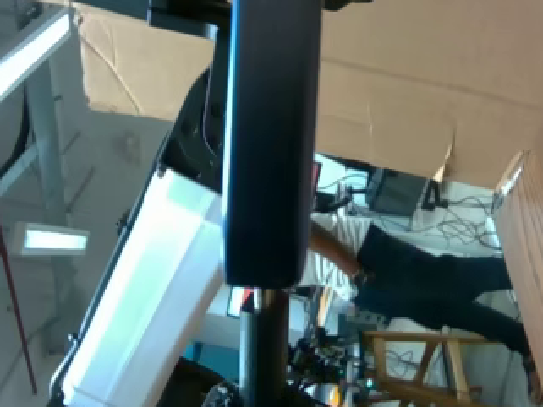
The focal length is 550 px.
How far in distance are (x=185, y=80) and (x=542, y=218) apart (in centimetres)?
51.2

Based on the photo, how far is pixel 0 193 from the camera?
3855 mm

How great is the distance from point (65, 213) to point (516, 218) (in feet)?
14.93

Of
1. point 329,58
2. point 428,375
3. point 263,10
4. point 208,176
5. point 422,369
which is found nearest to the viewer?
point 263,10

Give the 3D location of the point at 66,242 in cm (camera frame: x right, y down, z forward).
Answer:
(-151.3, 29.0, 407.2)

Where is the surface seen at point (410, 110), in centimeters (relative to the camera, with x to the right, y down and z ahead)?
(19.8, -13.2, 78.1)

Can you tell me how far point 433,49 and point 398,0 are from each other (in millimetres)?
80

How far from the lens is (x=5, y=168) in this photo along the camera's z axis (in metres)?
3.89

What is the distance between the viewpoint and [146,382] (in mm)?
315

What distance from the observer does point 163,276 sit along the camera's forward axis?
0.933ft

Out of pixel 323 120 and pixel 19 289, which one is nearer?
pixel 323 120

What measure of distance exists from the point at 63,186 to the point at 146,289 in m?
4.58

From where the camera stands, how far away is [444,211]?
324.7 cm

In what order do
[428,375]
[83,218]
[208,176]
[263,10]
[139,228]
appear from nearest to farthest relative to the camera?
[263,10], [208,176], [139,228], [428,375], [83,218]

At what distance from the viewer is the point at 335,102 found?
79.3 centimetres

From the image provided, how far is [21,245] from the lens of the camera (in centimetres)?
387.6

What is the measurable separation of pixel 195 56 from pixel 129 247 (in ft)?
1.68

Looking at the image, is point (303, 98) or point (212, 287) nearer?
point (303, 98)

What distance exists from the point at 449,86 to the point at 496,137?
0.355ft

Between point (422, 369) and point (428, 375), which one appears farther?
point (428, 375)

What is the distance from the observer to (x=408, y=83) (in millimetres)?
756

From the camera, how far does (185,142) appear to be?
24.9 centimetres

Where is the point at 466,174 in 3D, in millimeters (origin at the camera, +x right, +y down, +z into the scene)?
(297, -44, 835)
